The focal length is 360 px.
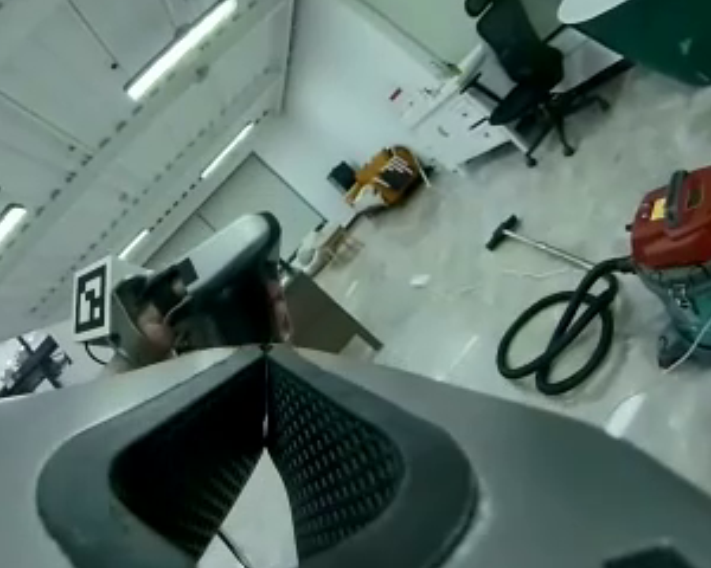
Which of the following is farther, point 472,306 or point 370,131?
point 370,131

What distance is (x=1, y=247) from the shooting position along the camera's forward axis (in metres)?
2.429

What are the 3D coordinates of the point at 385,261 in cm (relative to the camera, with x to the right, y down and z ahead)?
(30.6, -22.4, 380.5)

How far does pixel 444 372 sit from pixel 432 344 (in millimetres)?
274

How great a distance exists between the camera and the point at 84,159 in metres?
2.559

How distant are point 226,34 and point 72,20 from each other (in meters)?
1.760

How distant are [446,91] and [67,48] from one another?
285.1cm

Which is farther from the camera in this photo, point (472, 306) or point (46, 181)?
point (46, 181)

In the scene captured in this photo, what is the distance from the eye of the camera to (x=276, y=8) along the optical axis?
292.8 centimetres

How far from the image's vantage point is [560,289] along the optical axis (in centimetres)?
152.4

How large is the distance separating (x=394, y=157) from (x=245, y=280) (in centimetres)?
478.6

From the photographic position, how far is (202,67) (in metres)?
2.545

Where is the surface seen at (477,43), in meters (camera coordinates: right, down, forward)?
(1.184, -1.992, 2.710)

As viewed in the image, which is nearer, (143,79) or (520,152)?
(143,79)

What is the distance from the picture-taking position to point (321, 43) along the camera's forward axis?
12.246 ft

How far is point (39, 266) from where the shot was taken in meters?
3.337

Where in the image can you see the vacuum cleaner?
(697,237)

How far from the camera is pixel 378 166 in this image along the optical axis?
4891mm
